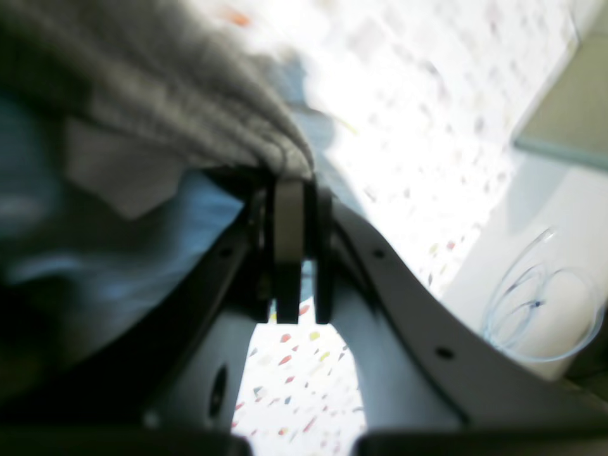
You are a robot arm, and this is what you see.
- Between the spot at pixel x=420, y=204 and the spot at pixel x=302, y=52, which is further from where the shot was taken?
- The farther one is the spot at pixel x=420, y=204.
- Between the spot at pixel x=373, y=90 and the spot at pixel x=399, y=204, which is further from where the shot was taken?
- The farther one is the spot at pixel x=399, y=204.
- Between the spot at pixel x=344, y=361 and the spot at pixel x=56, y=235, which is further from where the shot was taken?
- The farther one is the spot at pixel x=344, y=361.
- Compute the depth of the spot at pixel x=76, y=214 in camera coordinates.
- 12.9 centimeters, roughly.
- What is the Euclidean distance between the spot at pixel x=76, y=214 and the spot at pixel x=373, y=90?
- Straight line: 16.3 centimeters.
